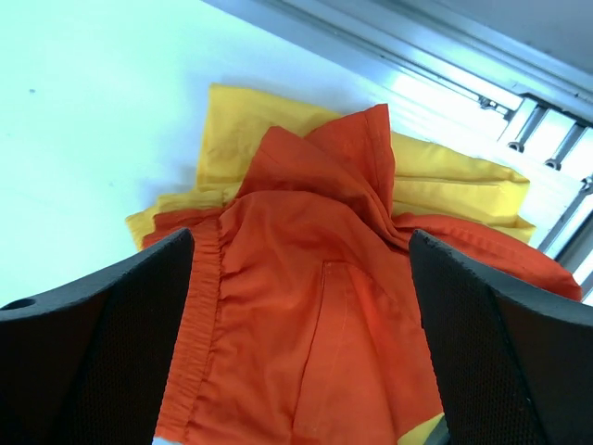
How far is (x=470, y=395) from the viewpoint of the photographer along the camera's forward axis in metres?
0.10

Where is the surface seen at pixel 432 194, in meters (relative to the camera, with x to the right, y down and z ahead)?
(0.097, -0.023, 0.267)

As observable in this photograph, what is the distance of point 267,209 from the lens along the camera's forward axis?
0.27 m

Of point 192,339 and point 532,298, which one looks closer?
point 532,298

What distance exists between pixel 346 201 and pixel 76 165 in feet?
0.79

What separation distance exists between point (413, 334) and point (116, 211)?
0.27m

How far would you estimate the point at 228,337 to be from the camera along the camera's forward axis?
0.945 ft

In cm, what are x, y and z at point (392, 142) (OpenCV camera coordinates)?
(6.8, -6.2, 26.9)

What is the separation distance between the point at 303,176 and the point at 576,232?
20.6 centimetres

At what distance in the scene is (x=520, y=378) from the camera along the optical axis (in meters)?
0.07

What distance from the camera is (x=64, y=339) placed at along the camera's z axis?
0.07 m

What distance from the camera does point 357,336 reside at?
280 millimetres

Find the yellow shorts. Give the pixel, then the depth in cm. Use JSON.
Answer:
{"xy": [241, 120], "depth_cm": 27.6}

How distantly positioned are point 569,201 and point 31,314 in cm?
31.4

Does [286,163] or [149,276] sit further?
[286,163]

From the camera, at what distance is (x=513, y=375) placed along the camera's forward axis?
7.7 centimetres

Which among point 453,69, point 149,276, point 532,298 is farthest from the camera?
point 453,69

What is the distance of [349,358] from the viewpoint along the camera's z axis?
0.922 feet
